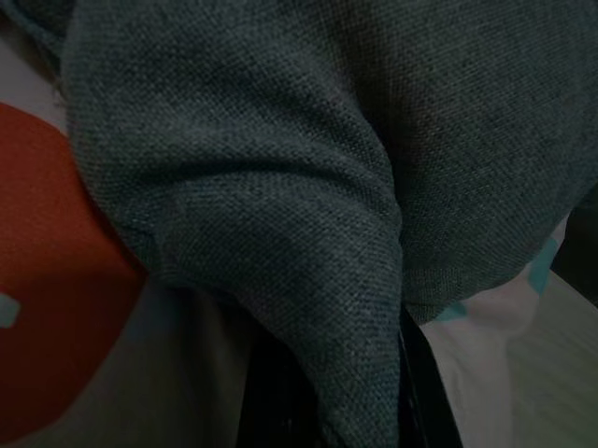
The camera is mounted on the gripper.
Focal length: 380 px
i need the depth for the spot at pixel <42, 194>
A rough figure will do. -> 0.08 m
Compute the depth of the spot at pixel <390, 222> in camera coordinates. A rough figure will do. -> 0.07 m
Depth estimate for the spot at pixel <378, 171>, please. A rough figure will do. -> 0.07 m
